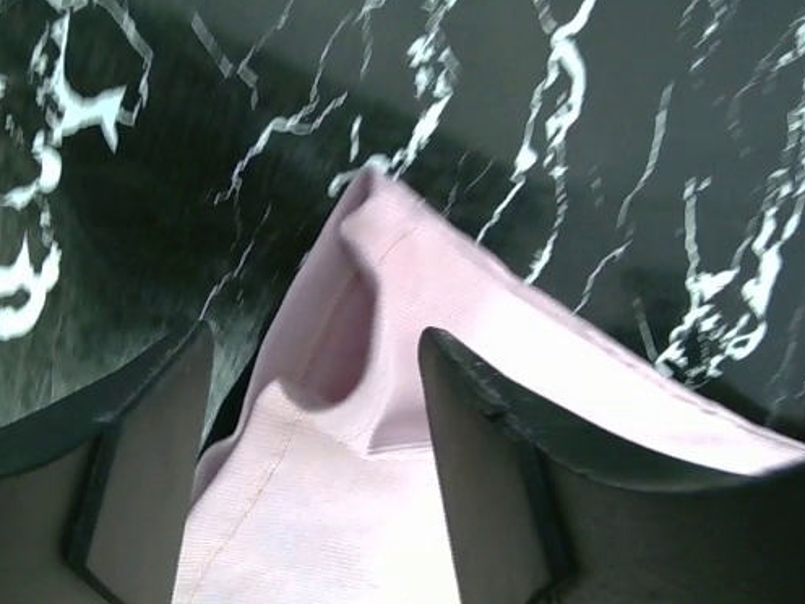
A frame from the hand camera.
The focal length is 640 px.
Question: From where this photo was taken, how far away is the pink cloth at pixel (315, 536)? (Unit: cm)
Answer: ~21.1 cm

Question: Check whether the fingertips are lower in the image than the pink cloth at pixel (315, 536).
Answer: no

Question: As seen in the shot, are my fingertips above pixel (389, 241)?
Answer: no

